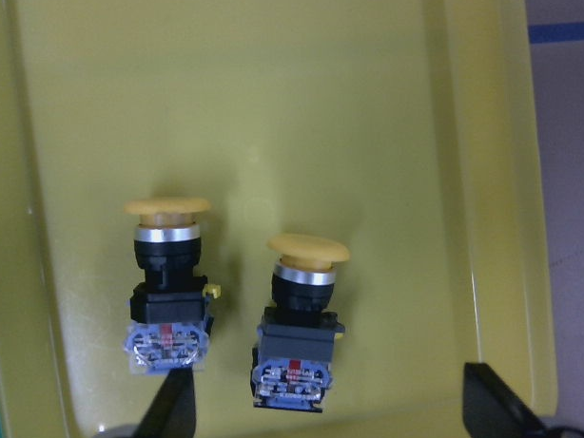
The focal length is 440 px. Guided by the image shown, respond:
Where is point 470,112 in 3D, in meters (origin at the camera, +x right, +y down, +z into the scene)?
(0.091, -0.055, 0.226)

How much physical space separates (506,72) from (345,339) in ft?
0.508

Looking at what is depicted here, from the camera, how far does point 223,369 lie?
226 mm

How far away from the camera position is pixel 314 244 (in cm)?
19.8

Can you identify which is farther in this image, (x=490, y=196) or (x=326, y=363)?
(x=490, y=196)

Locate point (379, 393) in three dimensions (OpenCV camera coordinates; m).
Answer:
(0.046, 0.092, 0.234)

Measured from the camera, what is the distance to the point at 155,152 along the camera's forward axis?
216 mm

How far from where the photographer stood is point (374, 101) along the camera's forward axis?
225mm

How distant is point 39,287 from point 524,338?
23.8 centimetres

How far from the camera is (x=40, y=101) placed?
209 mm

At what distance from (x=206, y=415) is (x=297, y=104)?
0.165 metres

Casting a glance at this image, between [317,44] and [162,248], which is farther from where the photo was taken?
[317,44]

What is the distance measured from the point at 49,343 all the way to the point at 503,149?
240 millimetres

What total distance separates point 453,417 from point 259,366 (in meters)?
0.109

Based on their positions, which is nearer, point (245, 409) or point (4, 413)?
point (4, 413)

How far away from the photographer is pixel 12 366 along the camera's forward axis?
19.4cm

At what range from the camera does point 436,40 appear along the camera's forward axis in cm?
22.6

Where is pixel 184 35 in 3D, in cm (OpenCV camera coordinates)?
(-5.2, -8.9, 21.4)

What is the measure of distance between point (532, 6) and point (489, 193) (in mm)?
103

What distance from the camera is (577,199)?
239 mm

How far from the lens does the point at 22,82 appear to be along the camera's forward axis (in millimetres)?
208
